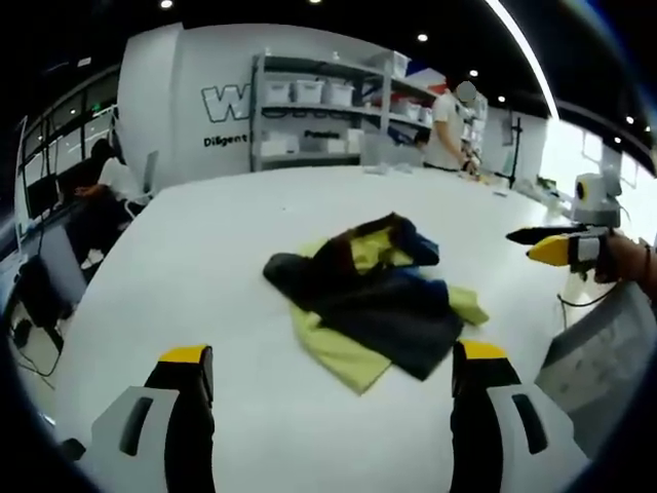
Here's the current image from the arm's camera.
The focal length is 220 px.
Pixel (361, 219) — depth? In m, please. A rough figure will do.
0.51 m from the camera.
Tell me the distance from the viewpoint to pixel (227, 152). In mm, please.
2198 mm from the camera.
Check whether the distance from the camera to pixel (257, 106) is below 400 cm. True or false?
True
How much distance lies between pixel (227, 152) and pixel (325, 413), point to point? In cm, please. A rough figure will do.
I'd say 271 cm.
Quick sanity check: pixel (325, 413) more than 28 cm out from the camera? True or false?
False
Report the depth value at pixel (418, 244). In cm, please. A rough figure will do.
I'd say 30 cm.
